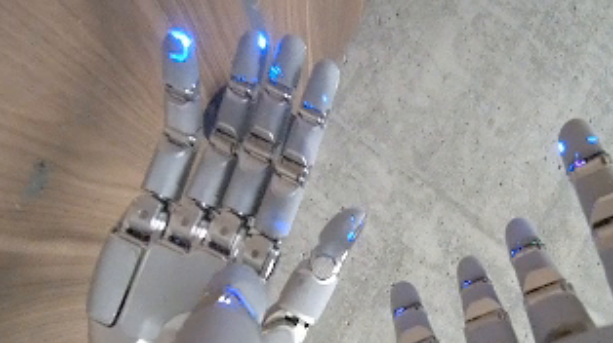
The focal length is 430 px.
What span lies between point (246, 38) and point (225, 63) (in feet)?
0.761

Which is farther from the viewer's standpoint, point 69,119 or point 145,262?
point 69,119

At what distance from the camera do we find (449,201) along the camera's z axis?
0.812 metres

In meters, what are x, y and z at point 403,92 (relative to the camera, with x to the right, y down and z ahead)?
(0.194, -0.141, 0.864)

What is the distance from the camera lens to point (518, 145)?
32.89 inches

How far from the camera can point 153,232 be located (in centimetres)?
24.3

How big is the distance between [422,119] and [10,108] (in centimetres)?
69.2

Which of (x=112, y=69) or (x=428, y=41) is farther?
(x=428, y=41)

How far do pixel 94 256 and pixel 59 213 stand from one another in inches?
3.51

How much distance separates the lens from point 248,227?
0.246 meters

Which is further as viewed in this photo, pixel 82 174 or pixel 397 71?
pixel 397 71

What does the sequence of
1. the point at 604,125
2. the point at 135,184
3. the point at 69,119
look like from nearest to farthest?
the point at 69,119
the point at 135,184
the point at 604,125

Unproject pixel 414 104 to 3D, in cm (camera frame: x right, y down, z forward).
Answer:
(21.7, -12.1, 85.8)

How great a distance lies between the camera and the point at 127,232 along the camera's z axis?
24.1cm

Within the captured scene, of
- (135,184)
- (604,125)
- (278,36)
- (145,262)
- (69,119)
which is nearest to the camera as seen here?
(145,262)

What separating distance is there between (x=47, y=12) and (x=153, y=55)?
3.60 inches

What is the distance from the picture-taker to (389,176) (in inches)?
32.51

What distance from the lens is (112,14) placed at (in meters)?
0.302

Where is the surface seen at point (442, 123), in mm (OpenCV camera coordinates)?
(272, -88, 849)

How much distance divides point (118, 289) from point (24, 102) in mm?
111

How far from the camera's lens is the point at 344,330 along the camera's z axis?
2.488 feet

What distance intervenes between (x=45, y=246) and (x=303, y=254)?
1.544ft

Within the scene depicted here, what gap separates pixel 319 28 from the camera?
2.146ft
